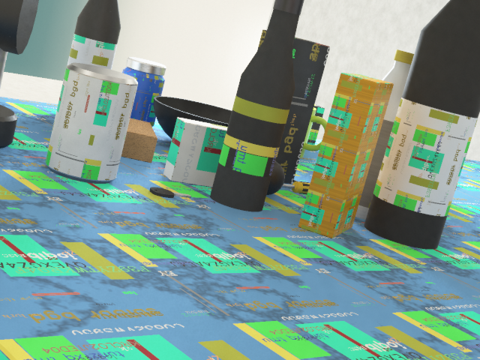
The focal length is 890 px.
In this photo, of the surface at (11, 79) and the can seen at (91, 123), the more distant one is the surface at (11, 79).
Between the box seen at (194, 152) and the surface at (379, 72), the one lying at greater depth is the surface at (379, 72).
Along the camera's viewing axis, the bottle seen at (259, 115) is 36.7 in out.
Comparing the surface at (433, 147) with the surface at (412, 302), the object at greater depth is the surface at (433, 147).
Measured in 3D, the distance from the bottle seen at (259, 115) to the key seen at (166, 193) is 5.0 in.
